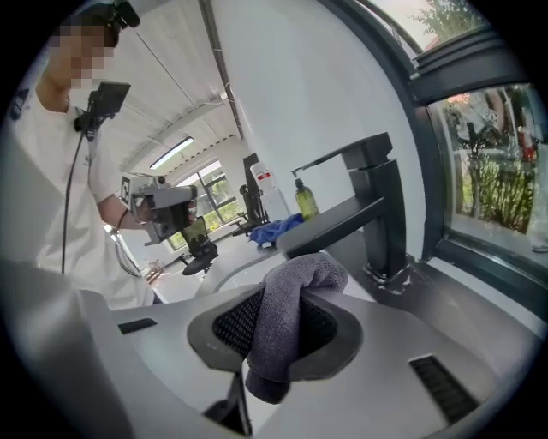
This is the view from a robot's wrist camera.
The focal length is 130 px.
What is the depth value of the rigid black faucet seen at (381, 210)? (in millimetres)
106
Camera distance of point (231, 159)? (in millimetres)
3677
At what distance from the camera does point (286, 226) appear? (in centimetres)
40.8
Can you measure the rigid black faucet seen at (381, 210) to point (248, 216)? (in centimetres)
239.9
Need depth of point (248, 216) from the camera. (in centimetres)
242.0
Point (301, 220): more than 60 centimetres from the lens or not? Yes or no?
No.
